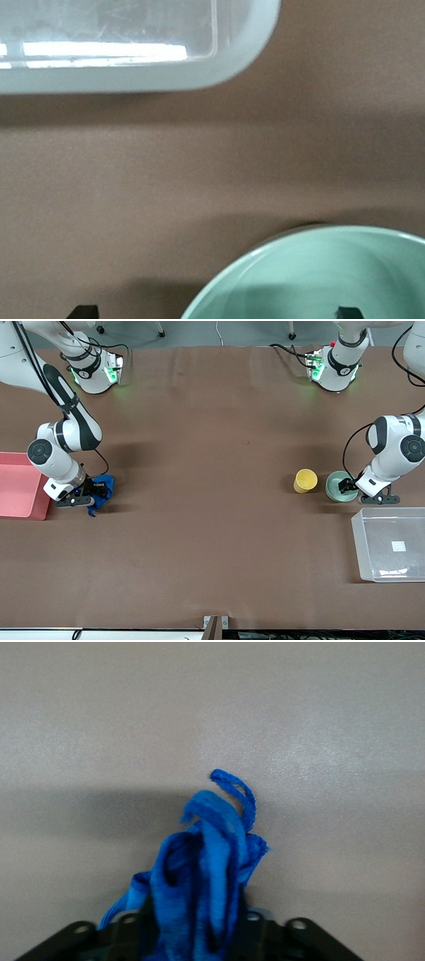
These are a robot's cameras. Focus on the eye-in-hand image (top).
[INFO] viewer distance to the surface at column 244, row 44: 2.7 in.
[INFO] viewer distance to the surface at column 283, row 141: 6.5 in.
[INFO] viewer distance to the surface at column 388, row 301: 6.6 in.
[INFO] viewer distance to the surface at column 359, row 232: 5.7 in.
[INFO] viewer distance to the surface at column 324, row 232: 6.0 in.
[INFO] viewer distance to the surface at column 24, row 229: 7.0 in.
